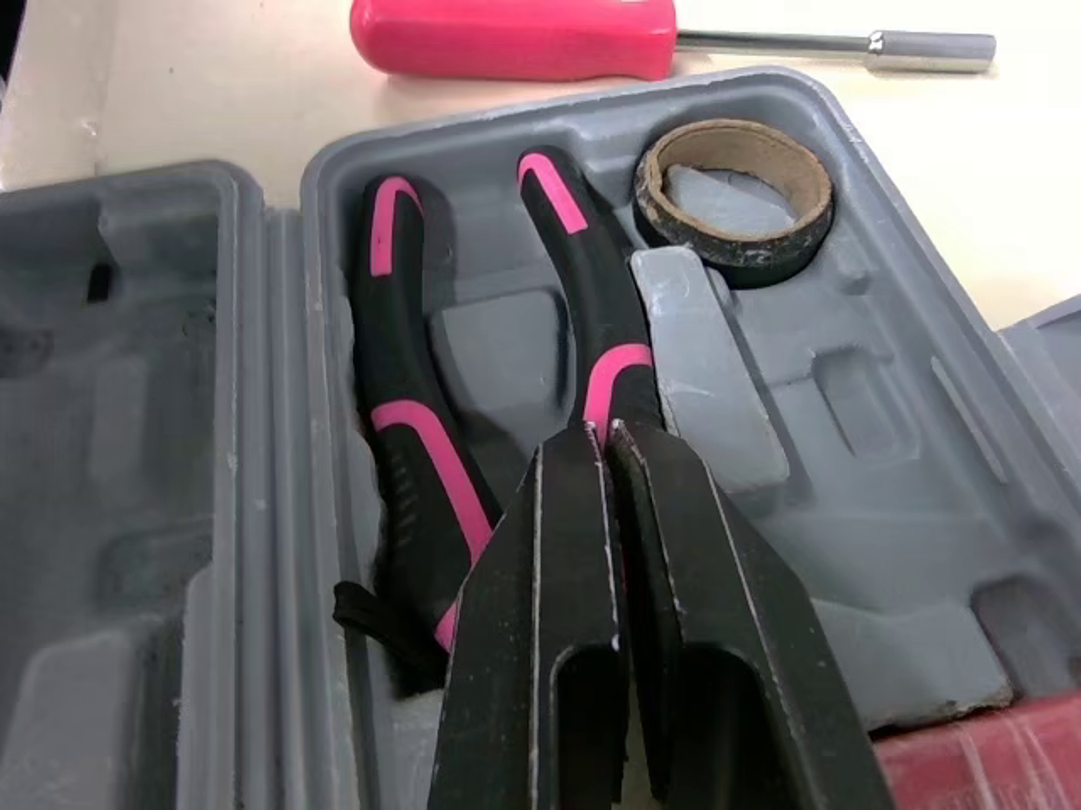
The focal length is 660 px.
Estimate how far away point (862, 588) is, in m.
0.10
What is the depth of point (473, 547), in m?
0.10
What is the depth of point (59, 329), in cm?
12.7
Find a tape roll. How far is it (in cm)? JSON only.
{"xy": [735, 198], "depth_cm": 13.5}
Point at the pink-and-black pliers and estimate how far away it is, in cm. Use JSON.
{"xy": [407, 441], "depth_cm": 10.6}
